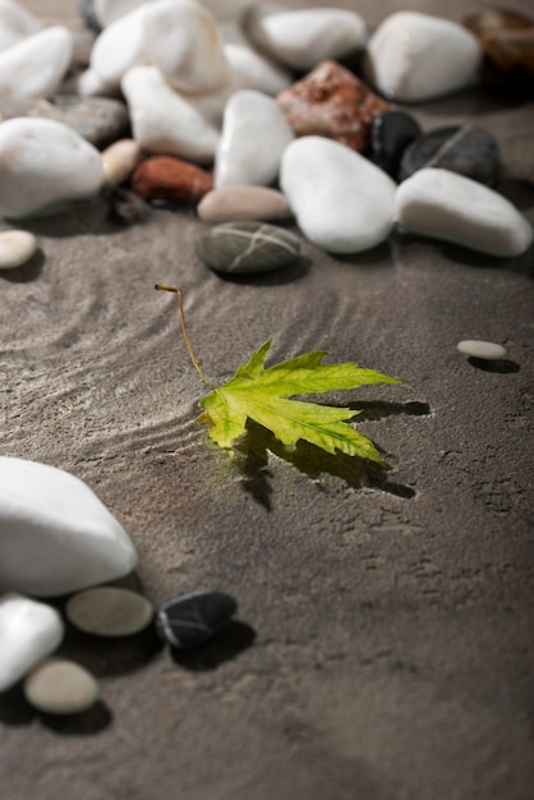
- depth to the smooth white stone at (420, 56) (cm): 62
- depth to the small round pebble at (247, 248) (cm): 51
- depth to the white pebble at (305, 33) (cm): 62
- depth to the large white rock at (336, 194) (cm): 53
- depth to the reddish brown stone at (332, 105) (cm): 58
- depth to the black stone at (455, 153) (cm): 55
